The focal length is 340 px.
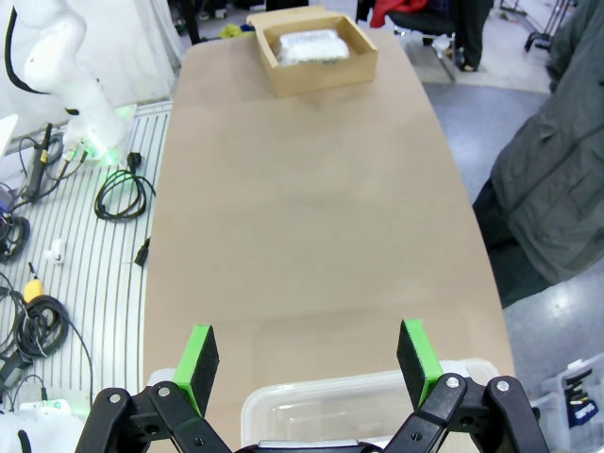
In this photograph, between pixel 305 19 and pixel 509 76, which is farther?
pixel 509 76

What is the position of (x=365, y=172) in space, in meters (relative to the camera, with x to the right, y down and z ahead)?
(0.118, -0.117, 0.635)

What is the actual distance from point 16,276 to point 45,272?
118 mm

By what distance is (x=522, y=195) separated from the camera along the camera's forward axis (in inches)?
25.08

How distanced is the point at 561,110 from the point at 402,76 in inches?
15.72

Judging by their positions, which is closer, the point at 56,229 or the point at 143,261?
the point at 143,261

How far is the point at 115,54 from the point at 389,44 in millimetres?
1584

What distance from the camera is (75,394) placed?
0.564 meters

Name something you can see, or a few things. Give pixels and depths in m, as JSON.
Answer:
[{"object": "box", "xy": [316, 71], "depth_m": 0.692}]

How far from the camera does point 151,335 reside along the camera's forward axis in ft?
1.653

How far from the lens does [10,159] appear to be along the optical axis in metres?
0.898

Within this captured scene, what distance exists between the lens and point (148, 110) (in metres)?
0.932

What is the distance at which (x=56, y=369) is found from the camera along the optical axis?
59.0cm

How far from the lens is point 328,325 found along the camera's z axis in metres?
0.510

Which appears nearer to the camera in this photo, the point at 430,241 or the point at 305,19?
the point at 430,241

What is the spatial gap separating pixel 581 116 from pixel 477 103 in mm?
1800

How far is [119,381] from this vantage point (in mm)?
594

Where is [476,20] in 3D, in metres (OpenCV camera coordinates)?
(1.136, -1.406, 1.744)
